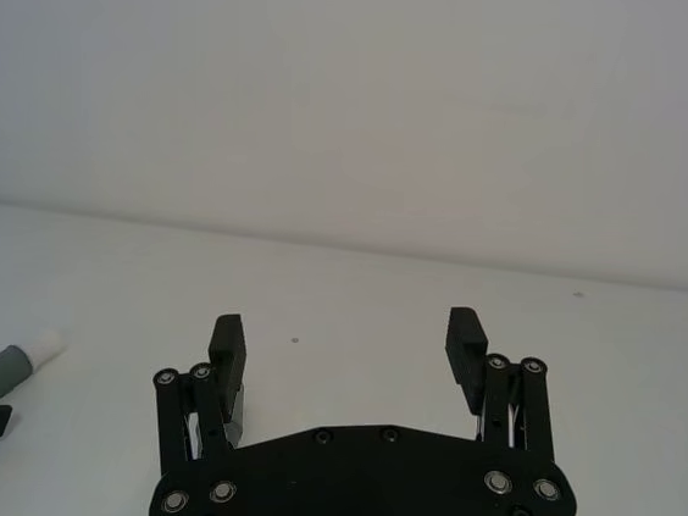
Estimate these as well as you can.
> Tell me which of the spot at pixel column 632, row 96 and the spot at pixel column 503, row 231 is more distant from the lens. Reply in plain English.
The more distant is the spot at pixel column 503, row 231.
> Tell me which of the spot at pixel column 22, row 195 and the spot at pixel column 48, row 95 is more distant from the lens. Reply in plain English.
The more distant is the spot at pixel column 22, row 195.
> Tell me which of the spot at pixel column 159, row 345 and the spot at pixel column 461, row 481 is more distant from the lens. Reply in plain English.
The more distant is the spot at pixel column 159, row 345.
